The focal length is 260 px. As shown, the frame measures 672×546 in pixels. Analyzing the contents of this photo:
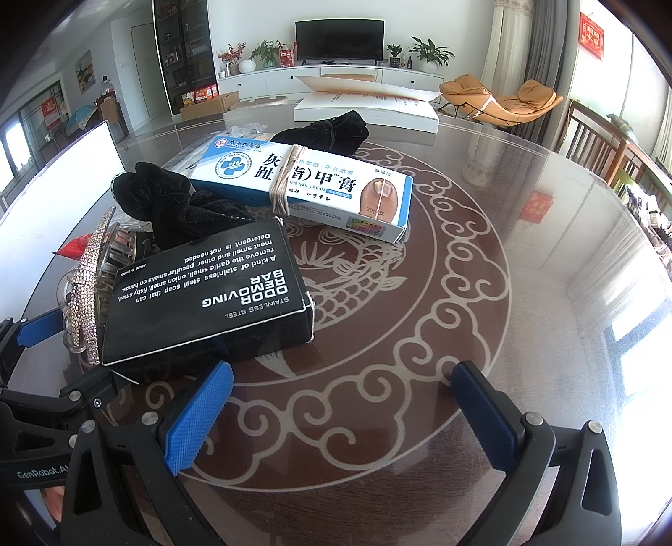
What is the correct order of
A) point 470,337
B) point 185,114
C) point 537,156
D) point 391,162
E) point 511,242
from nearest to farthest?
point 470,337 → point 511,242 → point 391,162 → point 537,156 → point 185,114

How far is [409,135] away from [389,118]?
4.4cm

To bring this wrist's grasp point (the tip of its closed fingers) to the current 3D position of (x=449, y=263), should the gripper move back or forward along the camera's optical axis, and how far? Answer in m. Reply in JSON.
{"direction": "forward", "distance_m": 0.025}

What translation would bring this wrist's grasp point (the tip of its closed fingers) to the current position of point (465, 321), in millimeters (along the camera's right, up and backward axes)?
(68, 19, -1)

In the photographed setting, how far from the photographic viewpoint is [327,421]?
0.102m

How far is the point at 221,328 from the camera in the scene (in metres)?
0.091

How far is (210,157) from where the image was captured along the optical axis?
0.140 metres

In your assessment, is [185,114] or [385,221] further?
[185,114]

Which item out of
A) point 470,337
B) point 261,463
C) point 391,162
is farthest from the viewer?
point 391,162

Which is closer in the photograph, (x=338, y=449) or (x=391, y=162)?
(x=338, y=449)

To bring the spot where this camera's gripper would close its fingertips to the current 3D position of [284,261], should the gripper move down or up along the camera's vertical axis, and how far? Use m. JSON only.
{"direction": "up", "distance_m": 0.048}

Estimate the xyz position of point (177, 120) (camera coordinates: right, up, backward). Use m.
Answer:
(-2.073, 2.133, -2.270)

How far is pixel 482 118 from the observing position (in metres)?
1.359

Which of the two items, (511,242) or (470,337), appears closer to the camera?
(470,337)

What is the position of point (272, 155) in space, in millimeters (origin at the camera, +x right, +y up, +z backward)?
(-43, 85, -146)

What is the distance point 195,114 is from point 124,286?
312.4 cm

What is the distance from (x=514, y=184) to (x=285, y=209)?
10.02 inches

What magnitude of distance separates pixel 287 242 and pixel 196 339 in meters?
0.059

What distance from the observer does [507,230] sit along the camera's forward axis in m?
0.177

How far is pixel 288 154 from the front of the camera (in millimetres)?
147

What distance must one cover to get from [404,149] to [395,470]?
29.1 cm

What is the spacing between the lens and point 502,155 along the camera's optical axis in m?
0.277

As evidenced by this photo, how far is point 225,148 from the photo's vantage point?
14.4 centimetres

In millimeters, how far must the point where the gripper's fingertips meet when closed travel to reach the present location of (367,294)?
38

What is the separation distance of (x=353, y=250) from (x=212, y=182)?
3.94 inches

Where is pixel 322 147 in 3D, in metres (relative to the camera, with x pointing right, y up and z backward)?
(-0.015, 0.124, -0.202)

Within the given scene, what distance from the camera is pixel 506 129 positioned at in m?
1.679
